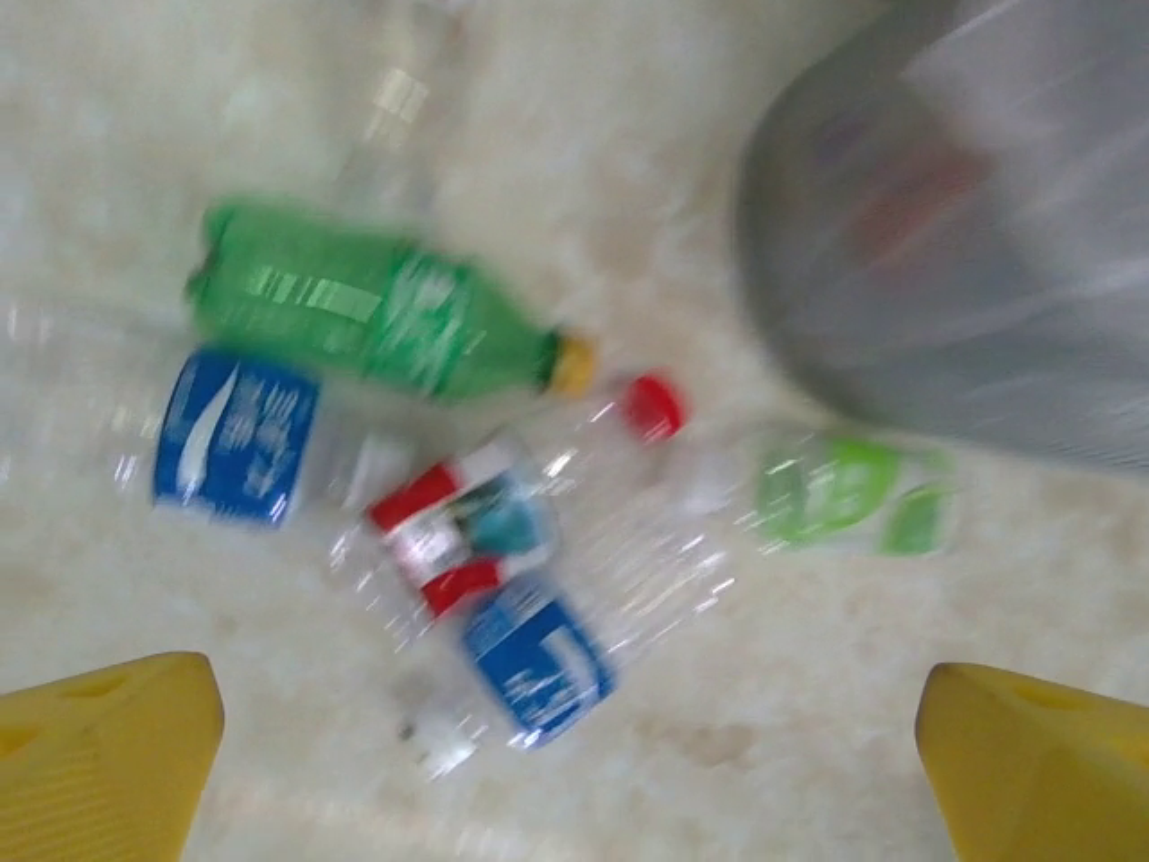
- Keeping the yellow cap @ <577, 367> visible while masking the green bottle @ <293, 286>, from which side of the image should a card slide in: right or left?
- Left.
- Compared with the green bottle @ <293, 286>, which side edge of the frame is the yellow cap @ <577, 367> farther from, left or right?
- Left.
